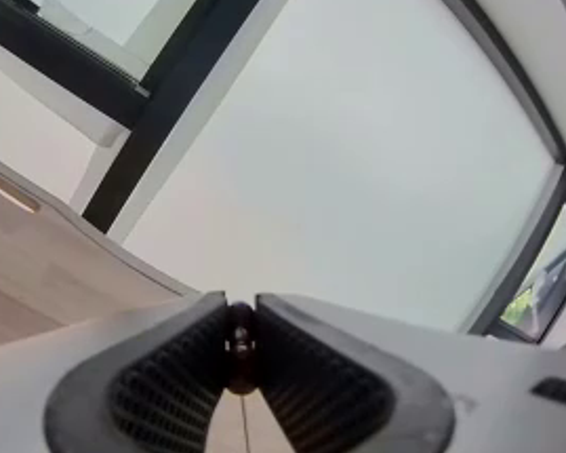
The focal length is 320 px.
Of point (x=28, y=272) and point (x=362, y=45), nearest the camera position is point (x=28, y=272).
Point (x=274, y=228) appears at a camera distance of 95 centimetres.
As for point (x=371, y=327) and point (x=280, y=228), the farther away is point (x=280, y=228).
The z-distance from the camera to point (x=34, y=247) is 30 centimetres.
Going straight from point (x=230, y=346) to point (x=274, y=228) covers 85 centimetres.
Point (x=230, y=346) appears at a camera distance of 10 centimetres.
Going straight from point (x=34, y=247) to point (x=28, y=272) covers 5 centimetres.
The estimated distance from point (x=371, y=327) to point (x=362, y=45) is 94 centimetres.
